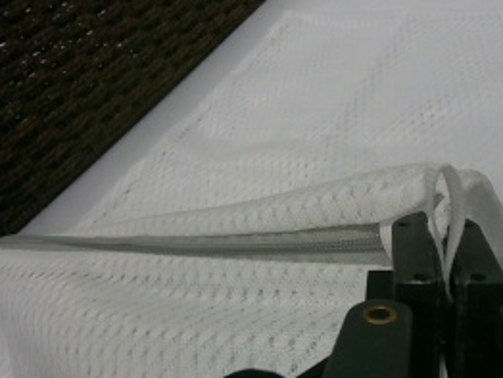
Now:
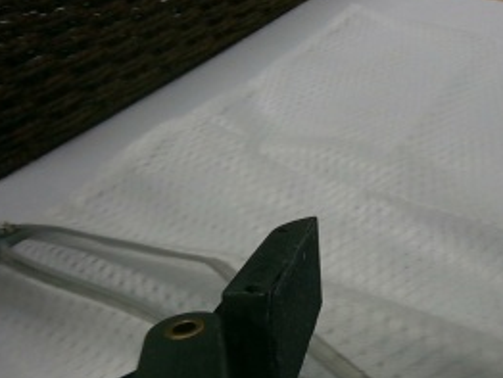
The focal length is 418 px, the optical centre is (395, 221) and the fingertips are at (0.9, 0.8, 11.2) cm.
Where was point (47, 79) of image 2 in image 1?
[37, 137]
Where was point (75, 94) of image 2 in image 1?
[64, 145]
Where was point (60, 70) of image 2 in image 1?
[46, 126]
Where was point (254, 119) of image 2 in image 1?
[203, 141]
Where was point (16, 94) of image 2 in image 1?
[15, 156]
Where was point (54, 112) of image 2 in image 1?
[50, 163]
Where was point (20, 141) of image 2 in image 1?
[28, 193]
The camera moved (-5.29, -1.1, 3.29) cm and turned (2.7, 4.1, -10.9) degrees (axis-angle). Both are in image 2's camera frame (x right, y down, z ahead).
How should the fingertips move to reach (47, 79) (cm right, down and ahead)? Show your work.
In image 1: (37, 137)
Lens distortion: small
Corrected for the turn = (37, 137) rotated by (-2.7, -4.1, 10.9) degrees = (9, 80)
Parallax in x = 9 - 47 = -38 px
Pixels from centre = 9 - 395 = -386 px
Depth = (focal length * move right - pixels from centre * move ahead) / parallax = (418 * (-5.29) - (-386) * 3.29) / (-38) = (-2211.22 - (-1269.94)) / (-38) = -941.28 / (-38) = 24.8 cm
Right of the camera ~ -20.9 cm
Down from the camera ~ -8.5 cm
From the fingertips = (right, down, depth) - fingertips = (-20.9, -8.5, 24.8) - (0.9, 0.8, 11.2) = (-21.8, -9.3, 13.6) cm
Would closing now pinch that exact spot? no
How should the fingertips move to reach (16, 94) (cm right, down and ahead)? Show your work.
In image 1: (15, 156)
Lens distortion: small
Corrected for the turn = (15, 156) rotated by (-2.7, -4.1, 10.9) degrees = (-20, 94)
Parallax in x = -20 - 16 = -36 px
Pixels from centre = -20 - 395 = -415 px
Depth = (focal length * move right - pixels from centre * move ahead) / parallax = (418 * (-5.29) - (-415) * 3.29) / (-36) = (-2211.22 - (-1365.35)) / (-36) = -845.87 / (-36) = 23.5 cm
Right of the camera ~ -21.5 cm
Down from the camera ~ -7.2 cm
From the fingertips = (right, down, depth) - fingertips = (-21.5, -7.2, 23.5) - (0.9, 0.8, 11.2) = (-22.4, -8.0, 12.3) cm
Would closing now pinch that exact spot? no
